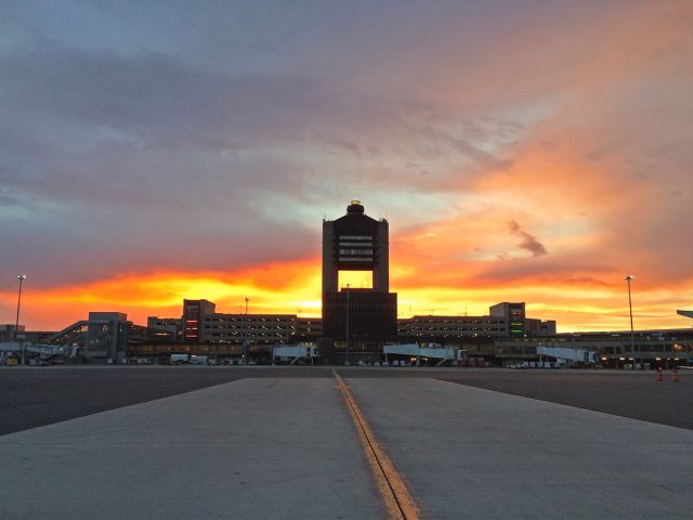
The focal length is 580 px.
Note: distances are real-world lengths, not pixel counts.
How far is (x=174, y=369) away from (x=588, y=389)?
190ft

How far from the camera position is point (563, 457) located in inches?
441

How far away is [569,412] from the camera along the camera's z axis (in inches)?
797

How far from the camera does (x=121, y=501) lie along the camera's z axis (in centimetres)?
778

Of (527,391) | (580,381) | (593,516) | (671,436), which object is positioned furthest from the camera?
(580,381)

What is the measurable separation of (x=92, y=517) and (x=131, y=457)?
4150 mm

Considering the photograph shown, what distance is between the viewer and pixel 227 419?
57.0 feet

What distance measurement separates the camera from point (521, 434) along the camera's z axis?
564 inches

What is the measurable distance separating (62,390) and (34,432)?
18774 millimetres

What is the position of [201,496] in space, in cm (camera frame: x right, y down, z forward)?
(-201, 328, 805)

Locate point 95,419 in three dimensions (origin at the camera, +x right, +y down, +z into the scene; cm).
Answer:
(-733, 467, 1697)

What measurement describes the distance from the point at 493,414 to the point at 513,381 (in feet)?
90.8

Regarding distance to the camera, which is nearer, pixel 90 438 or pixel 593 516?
pixel 593 516

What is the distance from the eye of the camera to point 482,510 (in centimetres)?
733

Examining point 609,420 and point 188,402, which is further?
point 188,402

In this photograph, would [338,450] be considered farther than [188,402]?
No

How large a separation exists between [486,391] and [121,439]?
22987 mm

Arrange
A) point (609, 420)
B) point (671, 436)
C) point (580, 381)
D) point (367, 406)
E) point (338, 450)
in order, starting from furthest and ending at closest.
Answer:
1. point (580, 381)
2. point (367, 406)
3. point (609, 420)
4. point (671, 436)
5. point (338, 450)

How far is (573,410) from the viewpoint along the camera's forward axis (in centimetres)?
2114

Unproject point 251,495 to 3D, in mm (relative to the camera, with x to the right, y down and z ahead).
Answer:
(-1324, 3290, 8102)

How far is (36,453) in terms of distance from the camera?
37.2ft

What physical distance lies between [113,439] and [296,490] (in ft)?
21.9

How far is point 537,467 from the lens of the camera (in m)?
10.2
